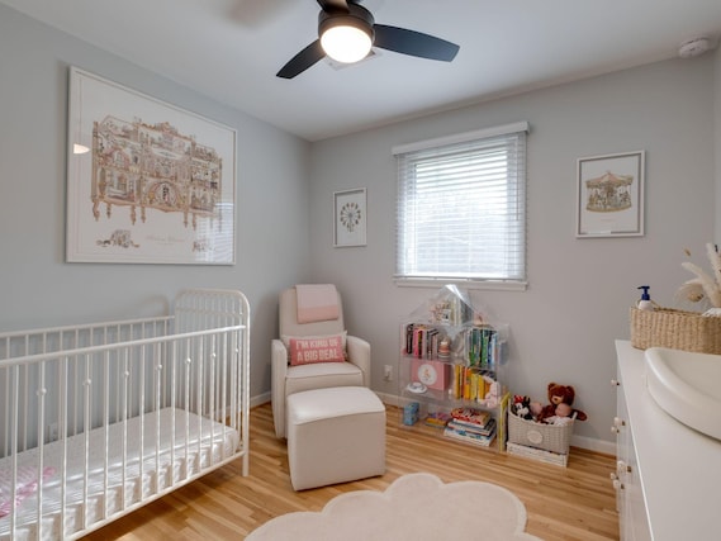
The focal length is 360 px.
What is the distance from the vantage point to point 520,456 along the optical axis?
2.23 meters

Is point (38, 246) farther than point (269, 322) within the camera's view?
No

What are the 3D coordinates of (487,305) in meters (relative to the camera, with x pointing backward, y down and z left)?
(-2.63, 0.26, -0.94)

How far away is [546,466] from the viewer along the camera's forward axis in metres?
2.11

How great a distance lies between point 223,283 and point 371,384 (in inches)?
60.2

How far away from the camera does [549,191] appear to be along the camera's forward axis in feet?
7.84

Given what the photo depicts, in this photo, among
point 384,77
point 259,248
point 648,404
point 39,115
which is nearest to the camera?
point 648,404

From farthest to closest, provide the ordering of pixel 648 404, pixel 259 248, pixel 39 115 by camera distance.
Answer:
pixel 259 248 → pixel 39 115 → pixel 648 404

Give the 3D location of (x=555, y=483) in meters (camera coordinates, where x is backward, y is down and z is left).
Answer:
(-1.93, 1.17, -1.07)

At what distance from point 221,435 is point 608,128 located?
2928mm

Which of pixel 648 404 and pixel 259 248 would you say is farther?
pixel 259 248

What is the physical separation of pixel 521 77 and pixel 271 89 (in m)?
1.69

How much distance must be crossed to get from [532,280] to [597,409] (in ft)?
2.96

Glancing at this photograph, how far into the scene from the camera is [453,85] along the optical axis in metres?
2.44

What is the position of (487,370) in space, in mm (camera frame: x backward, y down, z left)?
(-2485, 697, -887)

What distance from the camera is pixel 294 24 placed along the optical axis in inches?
73.8

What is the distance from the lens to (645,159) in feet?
6.83

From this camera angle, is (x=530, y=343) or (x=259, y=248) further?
(x=259, y=248)

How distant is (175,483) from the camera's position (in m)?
1.77

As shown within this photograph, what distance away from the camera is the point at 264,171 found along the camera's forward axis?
3.18 m

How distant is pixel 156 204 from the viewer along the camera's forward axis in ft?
8.02

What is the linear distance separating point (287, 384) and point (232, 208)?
1.43 m

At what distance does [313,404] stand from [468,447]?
1103 mm
